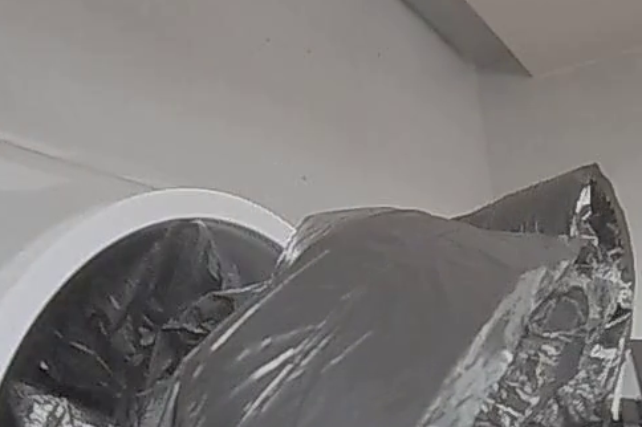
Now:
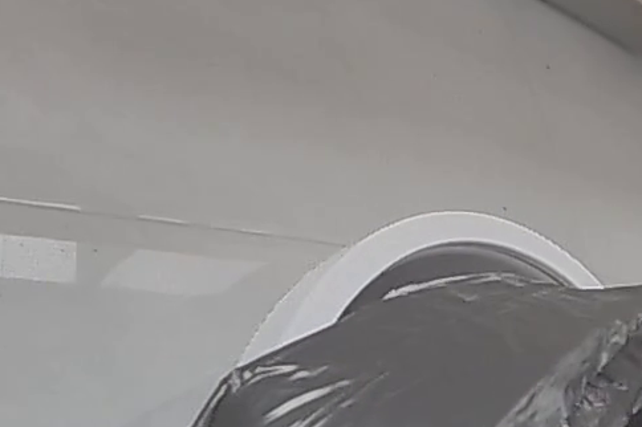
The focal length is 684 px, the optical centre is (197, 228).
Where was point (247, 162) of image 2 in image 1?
[67, 88]
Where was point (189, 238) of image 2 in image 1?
out of view
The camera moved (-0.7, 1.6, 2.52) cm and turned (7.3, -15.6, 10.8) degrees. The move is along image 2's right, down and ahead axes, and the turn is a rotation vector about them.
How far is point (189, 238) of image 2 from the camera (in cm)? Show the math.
Match in image 1: out of view, so can't triangulate
Estimated depth ≈ 46.6 cm
